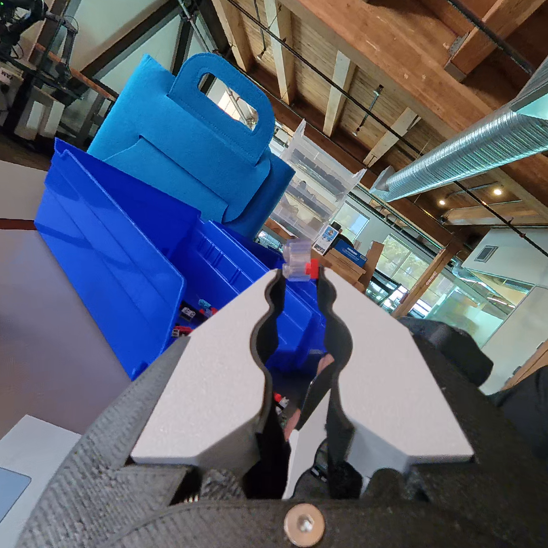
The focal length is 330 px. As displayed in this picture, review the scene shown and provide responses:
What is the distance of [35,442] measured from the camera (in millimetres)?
183

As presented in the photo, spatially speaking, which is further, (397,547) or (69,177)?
(69,177)

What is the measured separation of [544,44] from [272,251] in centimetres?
364.2

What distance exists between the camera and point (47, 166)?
3.647m

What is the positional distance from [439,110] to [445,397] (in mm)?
4246

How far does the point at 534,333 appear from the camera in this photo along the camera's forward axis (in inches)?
168.24

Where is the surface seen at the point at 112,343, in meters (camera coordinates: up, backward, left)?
(-0.063, -0.290, 0.137)

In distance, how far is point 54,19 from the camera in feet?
10.006

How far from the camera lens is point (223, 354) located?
88 millimetres

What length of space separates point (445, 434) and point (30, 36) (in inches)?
218.37

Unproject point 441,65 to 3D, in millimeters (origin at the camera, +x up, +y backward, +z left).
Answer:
(2121, -3457, -1756)

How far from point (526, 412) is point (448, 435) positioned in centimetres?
39.4

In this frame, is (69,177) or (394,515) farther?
(69,177)

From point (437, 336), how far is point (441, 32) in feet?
14.324

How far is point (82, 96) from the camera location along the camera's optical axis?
4.575 metres

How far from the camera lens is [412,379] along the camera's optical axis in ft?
0.246

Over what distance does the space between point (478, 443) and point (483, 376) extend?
151 mm

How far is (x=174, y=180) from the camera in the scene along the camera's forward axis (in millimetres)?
623

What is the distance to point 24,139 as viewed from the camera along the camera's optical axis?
12.843ft

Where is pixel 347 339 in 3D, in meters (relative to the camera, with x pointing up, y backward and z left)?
(-0.020, -0.092, -0.022)
